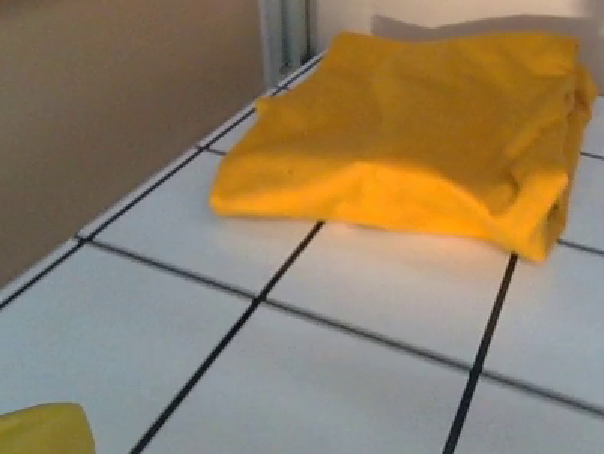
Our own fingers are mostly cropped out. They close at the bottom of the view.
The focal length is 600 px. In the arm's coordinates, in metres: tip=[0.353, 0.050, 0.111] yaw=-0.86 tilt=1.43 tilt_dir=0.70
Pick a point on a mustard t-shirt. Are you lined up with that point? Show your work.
Mustard t-shirt: at (416, 134)
Going straight down, the gripper lands: below the picture
Offset right in the picture ≈ 0.022 m
Offset up in the picture ≈ 0.231 m
Picture right, in the arm's axes = (cos(yaw), sin(yaw)) = (cos(-0.86), sin(-0.86)) = (0.652, -0.758)
Picture up, in the arm's axes = (-sin(yaw), cos(yaw)) = (0.758, 0.652)
Move = offset right * picture right + offset up * picture up = 0.022 * (0.652, -0.758) + 0.231 * (0.758, 0.652) = (0.189, 0.134) m
Target = tip + move = (0.353, 0.050) + (0.189, 0.134) = (0.542, 0.184) m
Distance to move = sqrt(0.189^2 + 0.134^2) = 0.232 m
Lined up (within 0.02 m)? 0.232 >= 0.02, so no
